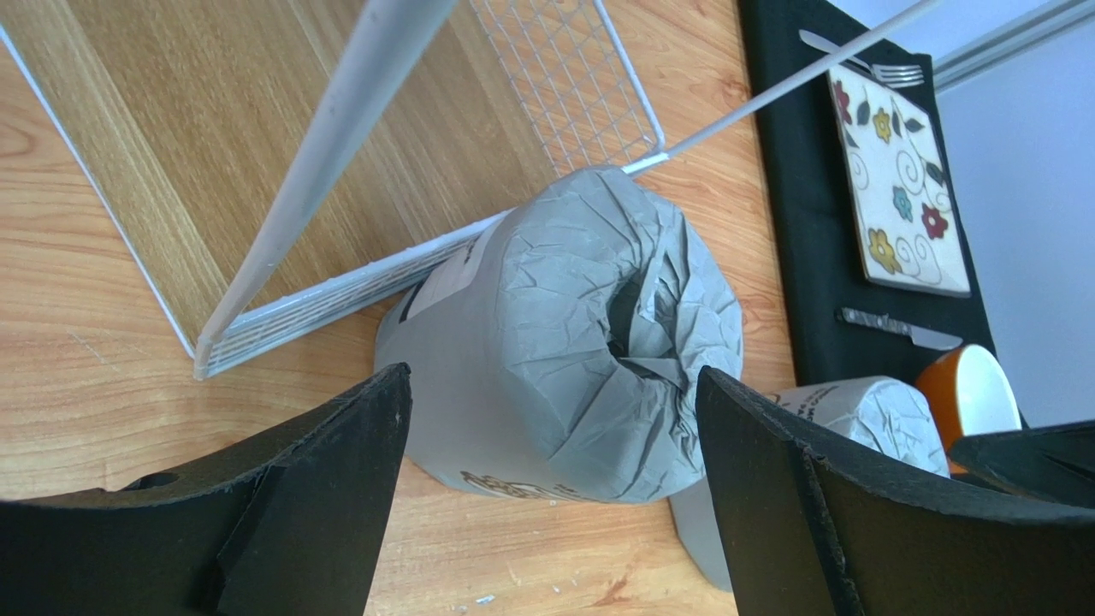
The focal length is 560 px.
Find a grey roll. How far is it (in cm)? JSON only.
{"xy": [565, 359], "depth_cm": 15.5}
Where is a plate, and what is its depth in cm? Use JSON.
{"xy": [893, 167], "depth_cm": 54.0}
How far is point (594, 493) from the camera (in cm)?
16.2
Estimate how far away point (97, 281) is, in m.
0.192
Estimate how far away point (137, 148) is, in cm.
19.7
